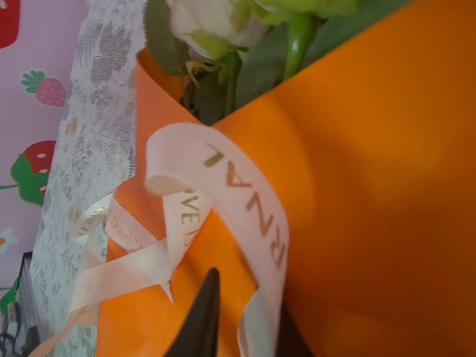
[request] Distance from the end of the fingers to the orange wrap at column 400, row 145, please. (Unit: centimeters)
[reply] 7.7
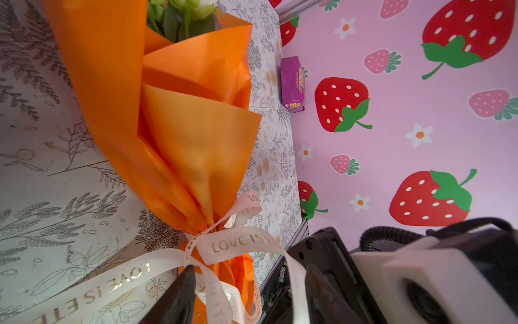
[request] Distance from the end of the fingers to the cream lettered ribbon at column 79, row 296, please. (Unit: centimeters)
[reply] 16.0
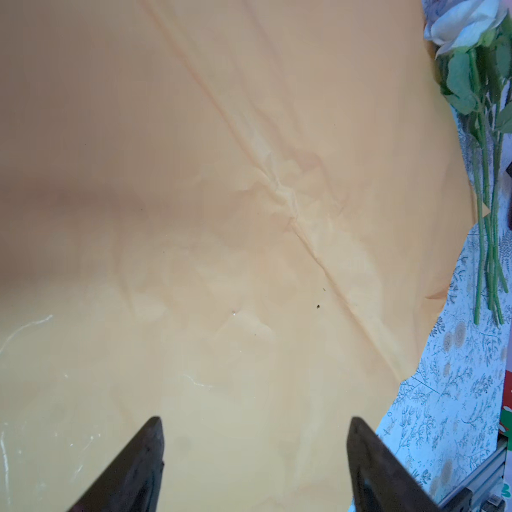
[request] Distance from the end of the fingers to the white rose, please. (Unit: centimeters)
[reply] 39.1
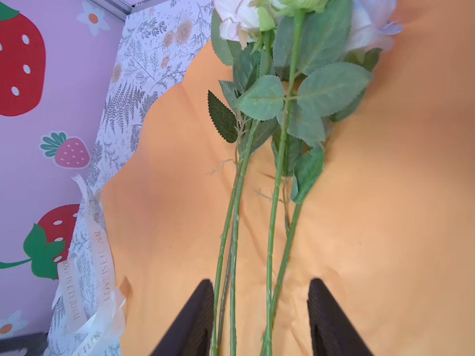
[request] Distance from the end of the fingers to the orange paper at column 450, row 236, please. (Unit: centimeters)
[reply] 14.4
